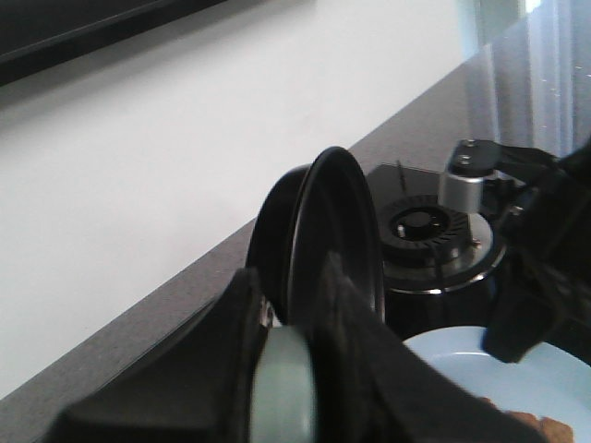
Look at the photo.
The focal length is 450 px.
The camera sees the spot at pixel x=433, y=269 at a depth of 48.2 cm.
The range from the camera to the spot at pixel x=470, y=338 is 33.8 cm.
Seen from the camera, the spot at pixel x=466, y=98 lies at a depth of 90.0 cm.
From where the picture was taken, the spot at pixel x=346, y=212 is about 27.4 cm away.
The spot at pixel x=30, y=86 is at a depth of 47.0 cm.
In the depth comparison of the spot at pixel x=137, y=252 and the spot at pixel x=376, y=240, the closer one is the spot at pixel x=376, y=240.
